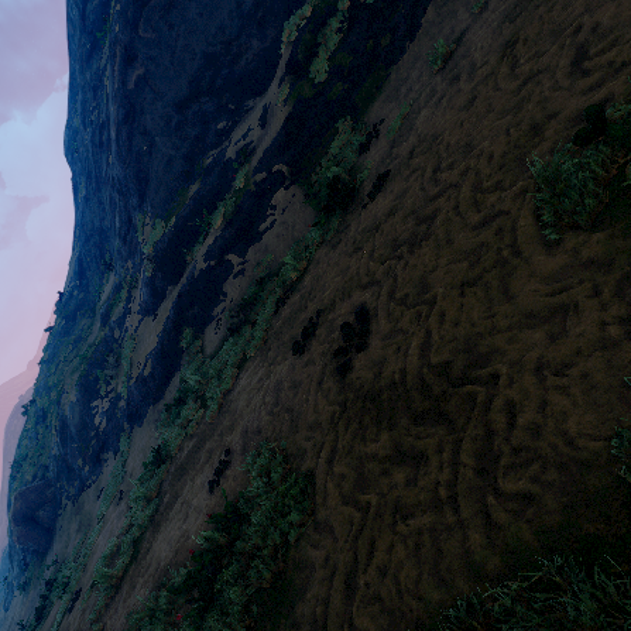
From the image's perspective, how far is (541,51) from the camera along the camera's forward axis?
5056 millimetres

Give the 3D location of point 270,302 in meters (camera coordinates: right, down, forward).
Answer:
(-0.97, -0.23, 10.23)

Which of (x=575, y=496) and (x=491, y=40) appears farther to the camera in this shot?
(x=491, y=40)

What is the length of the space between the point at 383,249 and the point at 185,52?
17239 mm

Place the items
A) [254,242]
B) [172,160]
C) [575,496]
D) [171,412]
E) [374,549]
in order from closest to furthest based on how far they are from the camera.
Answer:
[575,496], [374,549], [254,242], [171,412], [172,160]

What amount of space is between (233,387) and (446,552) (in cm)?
743

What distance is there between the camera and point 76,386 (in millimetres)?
25117

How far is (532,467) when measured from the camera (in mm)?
2283

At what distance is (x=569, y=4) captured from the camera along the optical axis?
16.5 feet

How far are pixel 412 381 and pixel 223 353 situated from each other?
8555 mm

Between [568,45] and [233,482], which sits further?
[233,482]

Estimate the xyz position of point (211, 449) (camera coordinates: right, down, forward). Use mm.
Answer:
(-1945, 2561, 8507)

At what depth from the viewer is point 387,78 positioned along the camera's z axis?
10.9 meters

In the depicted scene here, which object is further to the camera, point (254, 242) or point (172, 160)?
point (172, 160)

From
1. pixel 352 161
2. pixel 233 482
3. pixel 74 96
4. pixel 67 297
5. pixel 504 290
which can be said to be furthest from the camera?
pixel 74 96

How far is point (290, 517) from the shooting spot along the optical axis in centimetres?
417

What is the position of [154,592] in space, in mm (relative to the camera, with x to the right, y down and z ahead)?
(-2340, 4065, 6470)

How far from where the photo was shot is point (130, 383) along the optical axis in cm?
1867

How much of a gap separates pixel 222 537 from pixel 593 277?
4.78m

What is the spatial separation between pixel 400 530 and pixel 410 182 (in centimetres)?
499

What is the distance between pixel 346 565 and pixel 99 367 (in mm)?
23785

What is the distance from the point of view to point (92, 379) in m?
24.3

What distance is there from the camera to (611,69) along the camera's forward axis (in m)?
3.71
